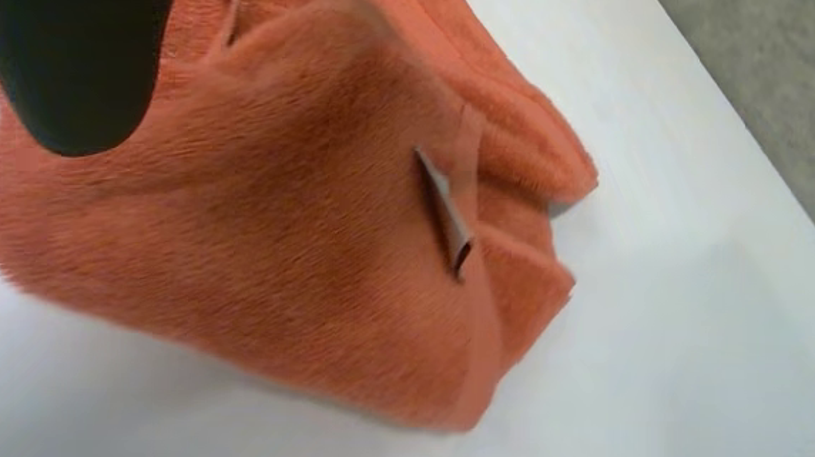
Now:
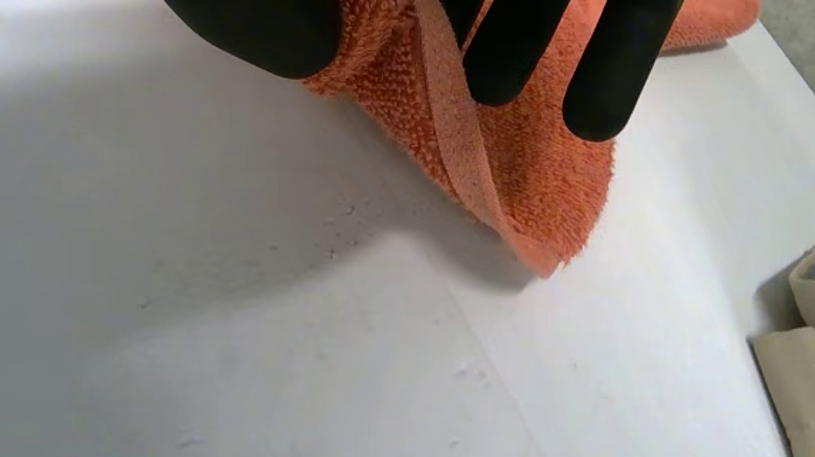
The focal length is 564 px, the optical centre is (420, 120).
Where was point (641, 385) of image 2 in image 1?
out of view
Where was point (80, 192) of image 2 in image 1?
out of view
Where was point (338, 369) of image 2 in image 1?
out of view
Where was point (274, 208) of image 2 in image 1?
out of view
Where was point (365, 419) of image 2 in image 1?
out of view
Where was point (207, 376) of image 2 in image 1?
out of view
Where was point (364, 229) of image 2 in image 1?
out of view
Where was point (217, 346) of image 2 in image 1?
out of view
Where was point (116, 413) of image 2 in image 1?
out of view
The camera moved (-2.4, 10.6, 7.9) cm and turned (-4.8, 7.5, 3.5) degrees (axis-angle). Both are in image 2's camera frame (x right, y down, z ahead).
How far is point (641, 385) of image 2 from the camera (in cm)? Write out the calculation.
Same point in image 1: out of view, so can't triangulate
Depth ≈ 17.8 cm
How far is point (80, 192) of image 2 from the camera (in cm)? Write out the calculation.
Same point in image 1: out of view, so can't triangulate
Depth ≈ 10.8 cm
